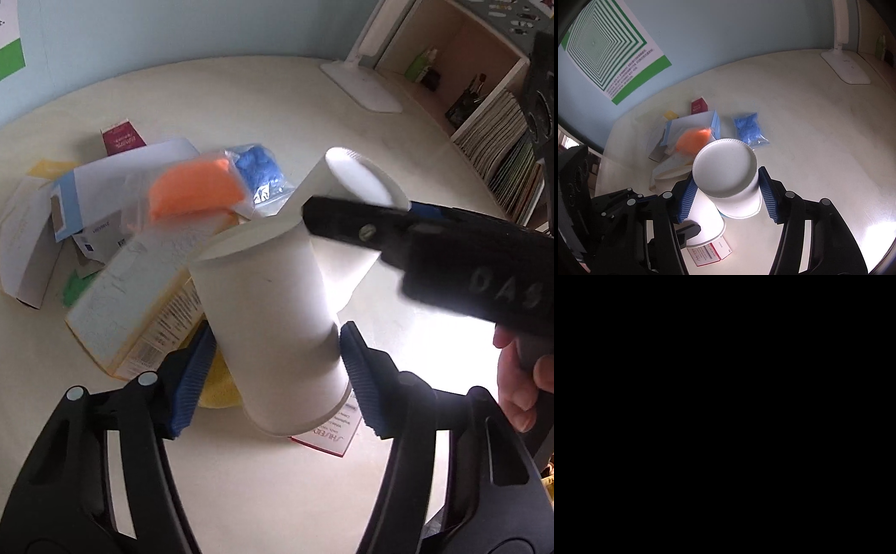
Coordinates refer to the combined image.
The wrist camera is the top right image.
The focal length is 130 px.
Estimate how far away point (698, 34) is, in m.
0.288
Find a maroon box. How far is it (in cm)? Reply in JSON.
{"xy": [698, 105], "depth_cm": 26.8}
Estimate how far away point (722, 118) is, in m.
0.264
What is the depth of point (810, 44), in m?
0.271
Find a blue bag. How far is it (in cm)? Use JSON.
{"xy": [749, 126], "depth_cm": 20.5}
